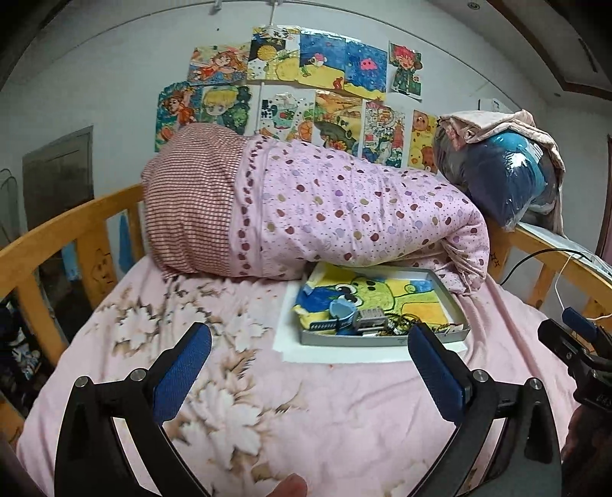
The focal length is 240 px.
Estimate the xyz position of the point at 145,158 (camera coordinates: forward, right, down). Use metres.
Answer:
(0.920, -0.837, -0.516)

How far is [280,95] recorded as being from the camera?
941 mm

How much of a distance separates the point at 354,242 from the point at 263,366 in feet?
1.017

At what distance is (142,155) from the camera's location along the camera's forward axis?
0.907 metres

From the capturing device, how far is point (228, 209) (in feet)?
1.542

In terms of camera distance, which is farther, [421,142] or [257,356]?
[421,142]

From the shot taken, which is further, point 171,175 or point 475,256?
point 475,256

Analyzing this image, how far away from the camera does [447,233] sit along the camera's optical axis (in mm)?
501

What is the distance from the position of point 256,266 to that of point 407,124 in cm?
121.7

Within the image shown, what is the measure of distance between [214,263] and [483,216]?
0.819m

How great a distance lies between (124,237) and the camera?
3.401 ft

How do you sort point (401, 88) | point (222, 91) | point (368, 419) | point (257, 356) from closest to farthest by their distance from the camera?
point (368, 419)
point (257, 356)
point (222, 91)
point (401, 88)

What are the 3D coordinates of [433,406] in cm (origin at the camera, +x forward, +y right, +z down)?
(26.3, 18.9, 22.4)

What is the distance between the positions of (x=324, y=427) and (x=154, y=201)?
1.845 feet

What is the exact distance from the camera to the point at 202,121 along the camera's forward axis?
3.010ft

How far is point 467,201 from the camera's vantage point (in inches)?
19.24

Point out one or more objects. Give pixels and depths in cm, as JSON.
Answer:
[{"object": "grey hair clip", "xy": [370, 317], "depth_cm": 38.7}, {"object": "blue watch", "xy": [337, 310], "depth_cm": 42.4}, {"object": "shallow grey tray", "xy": [447, 296], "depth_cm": 49.0}, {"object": "rolled pink spotted quilt", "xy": [325, 214], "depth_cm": 49.7}]

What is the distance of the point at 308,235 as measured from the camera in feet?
1.565
